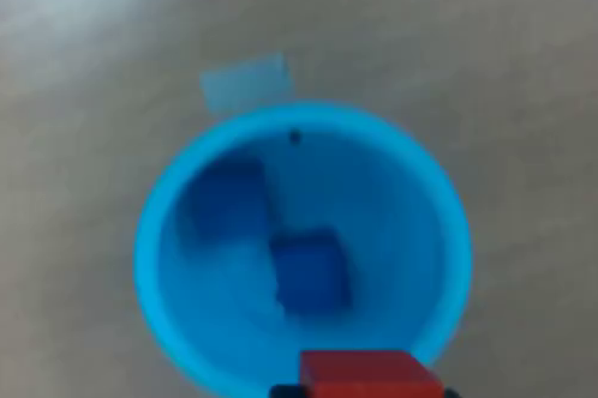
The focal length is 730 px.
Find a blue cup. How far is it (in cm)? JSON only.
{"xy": [345, 174], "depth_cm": 27.7}
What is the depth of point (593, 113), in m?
0.281
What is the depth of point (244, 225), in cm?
26.0
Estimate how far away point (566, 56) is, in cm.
27.8
